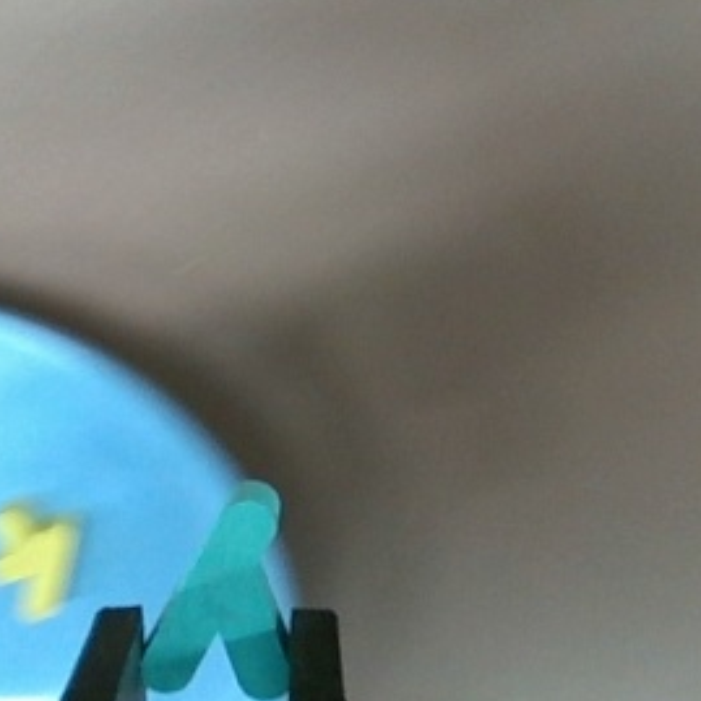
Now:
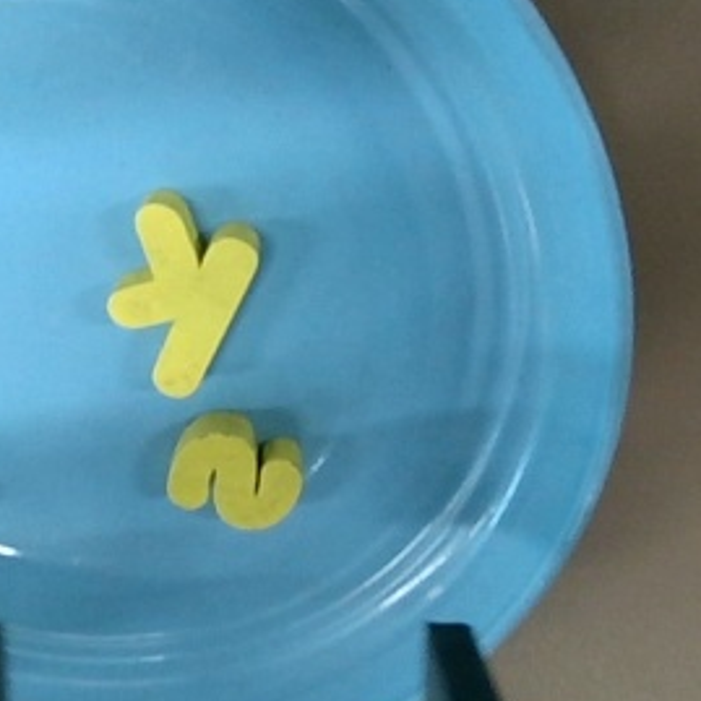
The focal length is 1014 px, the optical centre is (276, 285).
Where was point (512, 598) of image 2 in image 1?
out of view
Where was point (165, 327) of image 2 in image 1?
[23, 581]
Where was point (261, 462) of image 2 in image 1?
hidden
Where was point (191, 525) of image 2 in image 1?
hidden
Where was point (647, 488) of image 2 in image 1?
[372, 639]
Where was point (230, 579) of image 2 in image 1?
out of view
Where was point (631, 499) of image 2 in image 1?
[363, 647]
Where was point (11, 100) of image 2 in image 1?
out of view
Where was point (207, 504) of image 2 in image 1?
hidden
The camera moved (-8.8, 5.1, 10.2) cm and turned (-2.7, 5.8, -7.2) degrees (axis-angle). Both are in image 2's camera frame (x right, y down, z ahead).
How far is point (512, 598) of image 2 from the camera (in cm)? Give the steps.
Same point in image 1: out of view, so can't triangulate
Depth by eye ≈ 18.0 cm
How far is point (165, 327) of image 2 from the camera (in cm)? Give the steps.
Same point in image 1: (23, 581)
Lens distortion: small
Corrected for the turn = (23, 581) rotated by (2.7, -5.8, 7.2) degrees = (-119, 498)
Parallax in x = -119 - 165 = -284 px
Pixels from centre = -119 - 276 = -395 px
Depth = (focal length * move right - pixels from centre * move ahead) / parallax = (1014 * (-8.8) - (-395) * 10.2) / (-284) = (-8923.2 - (-4029)) / (-284) = -4894.2 / (-284) = 17.2 cm
